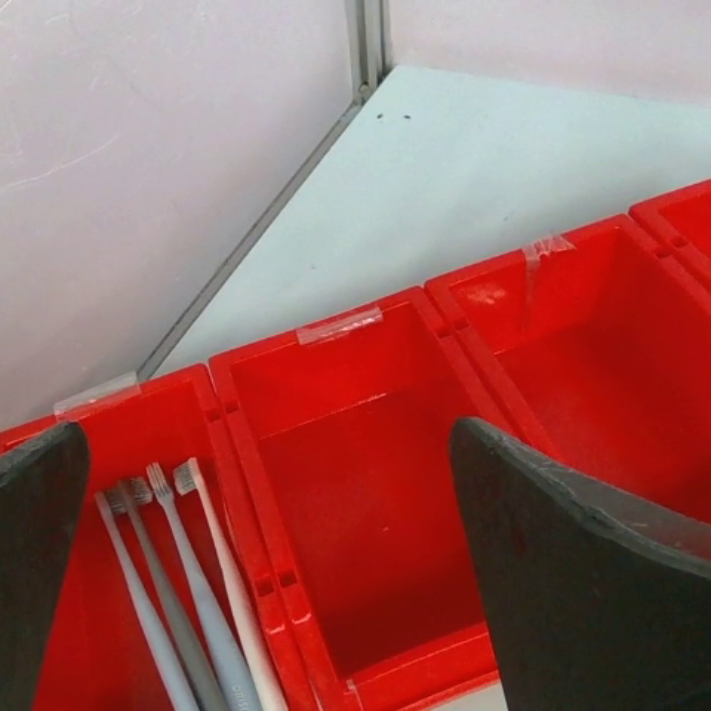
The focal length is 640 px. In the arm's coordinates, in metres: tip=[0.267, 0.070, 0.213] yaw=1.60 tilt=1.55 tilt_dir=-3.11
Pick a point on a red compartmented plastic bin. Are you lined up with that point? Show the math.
Red compartmented plastic bin: pixel (645, 391)
Spot straight below the gripper: (345, 657)
Error right in the image ≈ 0.180 m
Error up in the image ≈ 0.129 m
Image right, in the arm's axes = (cos(yaw), sin(yaw)) = (cos(1.60), sin(1.60)) = (-0.029, 1.000)
Image up, in the arm's axes = (-sin(yaw), cos(yaw)) = (-1.000, -0.029)
Move = error right · image right + error up · image up = 0.180 · (-0.029, 1.000) + 0.129 · (-1.000, -0.029) = (-0.134, 0.176) m
Goal = tip + move = (0.267, 0.070) + (-0.134, 0.176) = (0.133, 0.246) m
Length of the move = √((-0.134)² + 0.176²) = 0.221 m
Lined up (within 0.02 m)? 0.221 ≥ 0.02, so no
